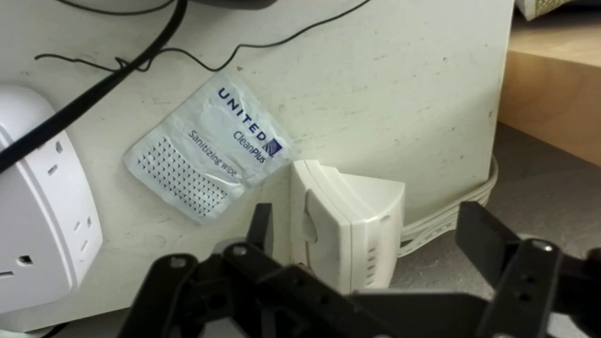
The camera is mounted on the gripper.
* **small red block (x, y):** no small red block visible
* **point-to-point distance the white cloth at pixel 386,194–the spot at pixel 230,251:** not found
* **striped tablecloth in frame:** no
